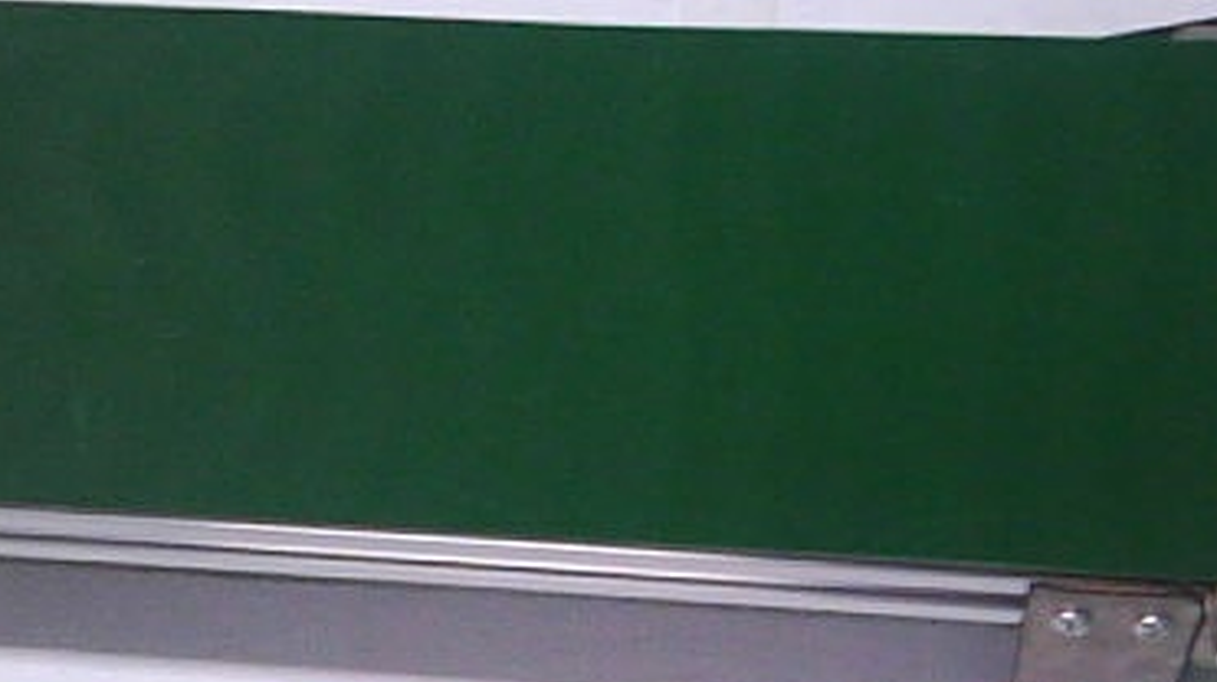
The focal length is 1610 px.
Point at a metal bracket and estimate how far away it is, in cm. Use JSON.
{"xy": [1103, 644], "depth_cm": 32.9}
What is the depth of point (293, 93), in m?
0.392
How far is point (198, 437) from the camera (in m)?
0.341
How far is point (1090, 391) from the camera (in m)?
0.336
